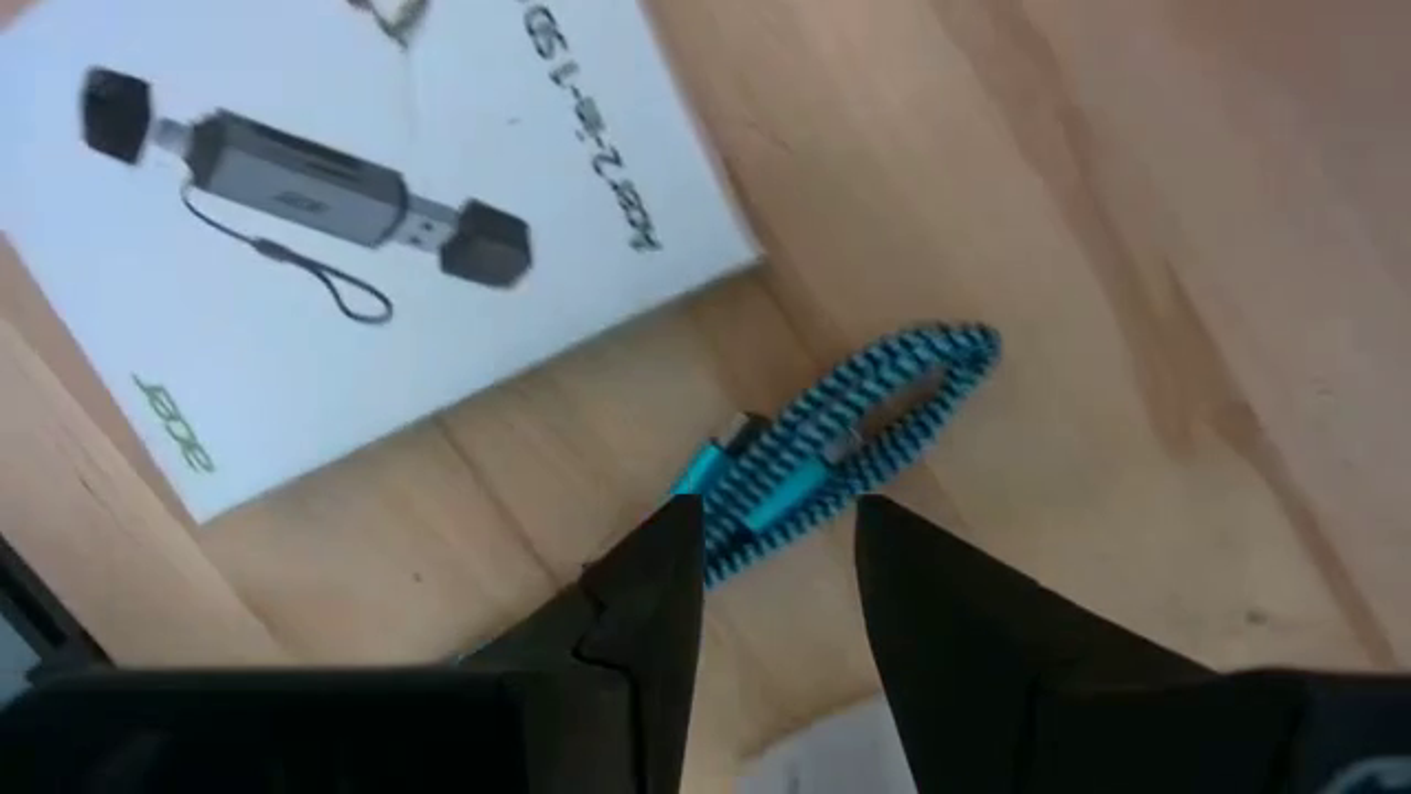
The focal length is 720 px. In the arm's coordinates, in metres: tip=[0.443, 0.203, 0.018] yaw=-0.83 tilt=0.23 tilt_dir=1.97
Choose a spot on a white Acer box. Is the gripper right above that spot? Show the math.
White Acer box: pixel (356, 197)
Spot straight below the gripper: (785, 495)
Offset right in the image ≈ -0.064 m
Offset up in the image ≈ 0.047 m
Image right, in the arm's axes = (cos(yaw), sin(yaw)) = (cos(-0.83), sin(-0.83)) = (0.675, -0.738)
Image up, in the arm's axes = (-sin(yaw), cos(yaw)) = (0.738, 0.675)
Move = offset right * image right + offset up * image up = -0.064 * (0.675, -0.738) + 0.047 * (0.738, 0.675) = (-0.009, 0.079) m
Goal = tip + move = (0.443, 0.203) + (-0.009, 0.079) = (0.434, 0.282) m
Length of the move = sqrt((-0.009)^2 + 0.079^2) = 0.080 m
Lined up (within 0.02 m)? 0.080 >= 0.02, so no
